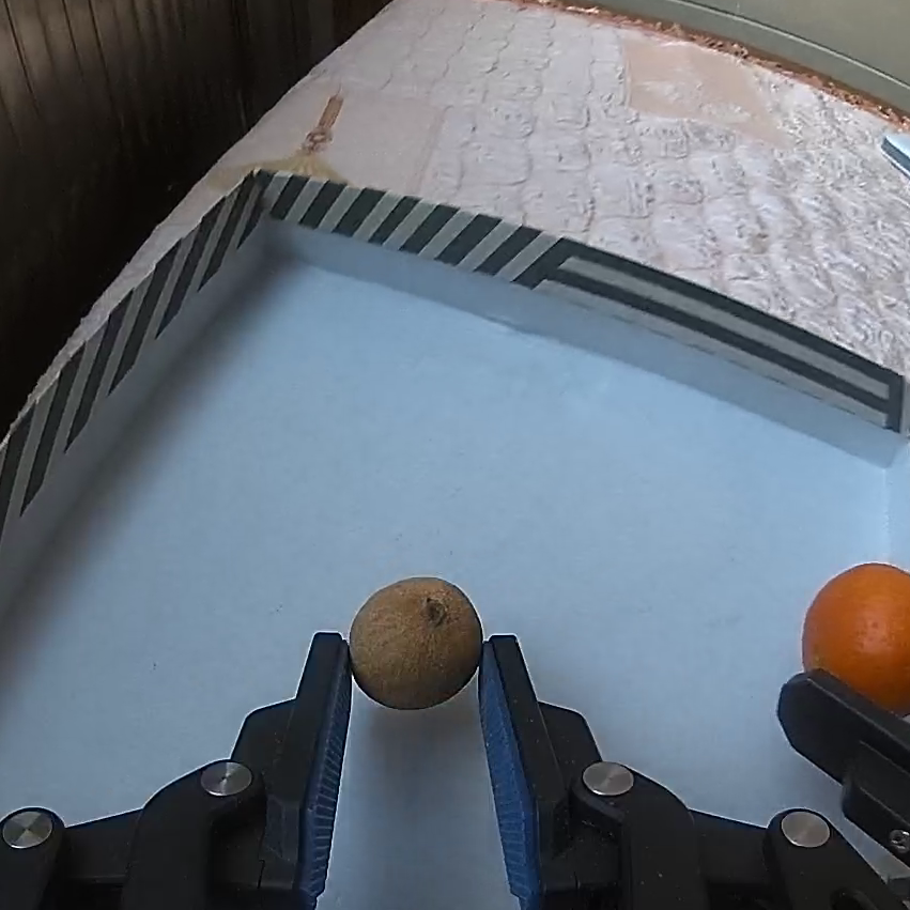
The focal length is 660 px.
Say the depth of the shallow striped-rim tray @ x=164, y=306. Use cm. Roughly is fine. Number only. 17
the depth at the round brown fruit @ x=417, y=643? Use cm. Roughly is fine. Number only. 11
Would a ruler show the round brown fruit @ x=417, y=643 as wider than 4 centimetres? no
